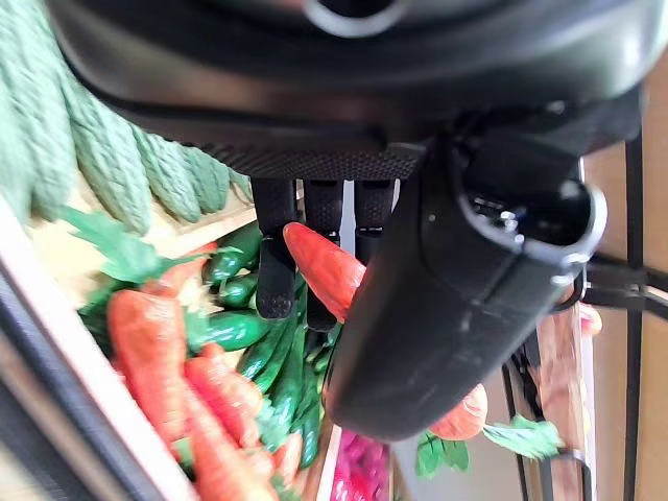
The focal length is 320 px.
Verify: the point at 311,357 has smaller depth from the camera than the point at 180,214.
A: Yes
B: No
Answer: B: No
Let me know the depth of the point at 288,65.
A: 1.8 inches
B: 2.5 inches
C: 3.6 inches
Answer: A: 1.8 inches
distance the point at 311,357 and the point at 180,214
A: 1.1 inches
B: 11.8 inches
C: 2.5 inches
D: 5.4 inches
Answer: B: 11.8 inches
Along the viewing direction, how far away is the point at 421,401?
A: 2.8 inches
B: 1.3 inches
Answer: A: 2.8 inches
